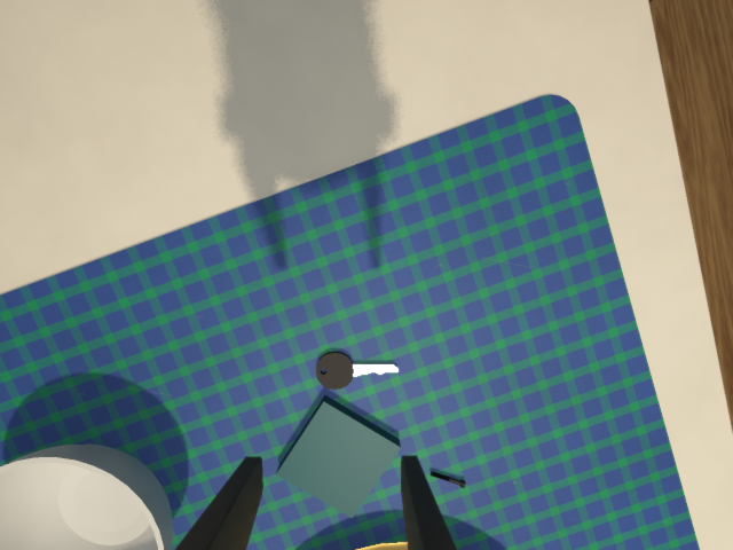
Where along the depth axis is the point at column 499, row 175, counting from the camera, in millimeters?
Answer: Approximately 233 millimeters.
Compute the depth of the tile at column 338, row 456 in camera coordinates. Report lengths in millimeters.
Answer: Approximately 242 millimeters.
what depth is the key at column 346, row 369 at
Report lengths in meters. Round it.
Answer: Approximately 0.24 meters.
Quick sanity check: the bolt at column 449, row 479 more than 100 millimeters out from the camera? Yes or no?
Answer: Yes.
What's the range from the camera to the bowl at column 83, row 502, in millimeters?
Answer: Approximately 248 millimeters.
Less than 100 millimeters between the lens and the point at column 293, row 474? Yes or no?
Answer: No.
